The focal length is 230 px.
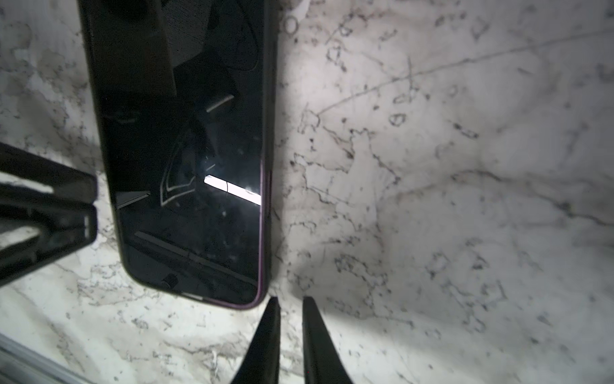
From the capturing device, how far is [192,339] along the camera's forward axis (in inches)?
4.97

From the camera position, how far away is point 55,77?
94 mm

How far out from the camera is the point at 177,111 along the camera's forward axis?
0.084 m

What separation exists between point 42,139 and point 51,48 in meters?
0.043

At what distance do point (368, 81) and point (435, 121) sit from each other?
0.026m

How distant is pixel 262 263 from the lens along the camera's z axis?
0.096m

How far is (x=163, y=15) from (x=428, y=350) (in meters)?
0.165

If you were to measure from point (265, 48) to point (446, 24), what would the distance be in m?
0.058

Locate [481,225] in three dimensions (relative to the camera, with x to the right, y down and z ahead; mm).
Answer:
(64, 11, 88)

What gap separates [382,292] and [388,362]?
0.035 m

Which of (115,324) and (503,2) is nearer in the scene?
(503,2)

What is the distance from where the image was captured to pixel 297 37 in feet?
0.254

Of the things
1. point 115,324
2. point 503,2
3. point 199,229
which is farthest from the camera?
point 115,324

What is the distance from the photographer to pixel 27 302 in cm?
14.1

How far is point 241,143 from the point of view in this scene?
0.084 m

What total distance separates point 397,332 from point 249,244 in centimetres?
7.6

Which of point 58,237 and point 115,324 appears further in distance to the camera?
point 115,324

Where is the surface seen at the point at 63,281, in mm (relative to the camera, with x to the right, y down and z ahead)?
(-149, 51, 130)

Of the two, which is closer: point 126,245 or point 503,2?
point 503,2

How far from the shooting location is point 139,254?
4.12 inches

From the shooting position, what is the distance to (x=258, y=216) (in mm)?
90

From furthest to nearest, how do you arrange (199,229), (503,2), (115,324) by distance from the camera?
(115,324) > (199,229) > (503,2)

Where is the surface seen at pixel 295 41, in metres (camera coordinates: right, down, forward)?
(-0.004, -0.050, 0.078)
